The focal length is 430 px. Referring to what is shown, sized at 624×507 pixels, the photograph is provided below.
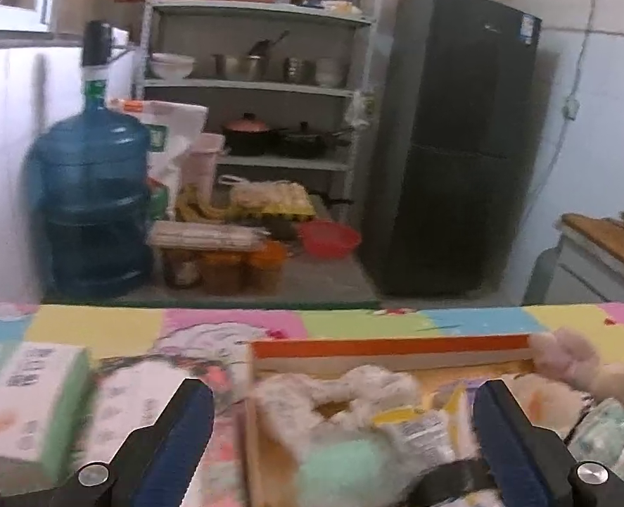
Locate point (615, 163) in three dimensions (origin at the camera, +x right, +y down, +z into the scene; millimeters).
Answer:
(1243, -389, 1451)

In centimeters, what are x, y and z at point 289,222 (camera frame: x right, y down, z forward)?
(-7.1, -9.6, 137.3)

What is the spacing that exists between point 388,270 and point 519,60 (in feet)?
3.823

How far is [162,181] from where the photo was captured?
3.966ft

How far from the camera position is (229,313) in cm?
39.6

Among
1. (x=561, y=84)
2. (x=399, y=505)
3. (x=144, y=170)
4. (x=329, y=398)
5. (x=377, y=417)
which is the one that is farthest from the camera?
(x=561, y=84)

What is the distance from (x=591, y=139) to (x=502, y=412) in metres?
1.972

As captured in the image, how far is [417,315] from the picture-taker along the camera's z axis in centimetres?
42.4

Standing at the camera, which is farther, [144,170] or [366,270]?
[366,270]

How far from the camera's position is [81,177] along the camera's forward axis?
32.02 inches

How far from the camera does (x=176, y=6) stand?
158.5 centimetres

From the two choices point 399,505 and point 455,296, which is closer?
point 399,505

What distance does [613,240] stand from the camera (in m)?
0.980

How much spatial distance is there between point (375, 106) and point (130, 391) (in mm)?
2150

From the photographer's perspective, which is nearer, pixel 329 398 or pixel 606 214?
pixel 329 398

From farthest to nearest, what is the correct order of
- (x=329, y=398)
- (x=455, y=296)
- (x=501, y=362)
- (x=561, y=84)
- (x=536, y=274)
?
(x=455, y=296), (x=561, y=84), (x=536, y=274), (x=501, y=362), (x=329, y=398)

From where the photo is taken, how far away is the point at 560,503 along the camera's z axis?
6.1 cm

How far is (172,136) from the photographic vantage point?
3.997 ft

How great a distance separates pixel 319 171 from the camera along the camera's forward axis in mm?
2082

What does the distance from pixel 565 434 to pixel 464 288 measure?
2.068m

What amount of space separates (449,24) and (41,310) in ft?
5.876

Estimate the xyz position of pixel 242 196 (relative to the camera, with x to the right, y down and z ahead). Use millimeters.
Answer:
(-228, -185, 1403)

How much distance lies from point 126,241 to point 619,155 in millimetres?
1784
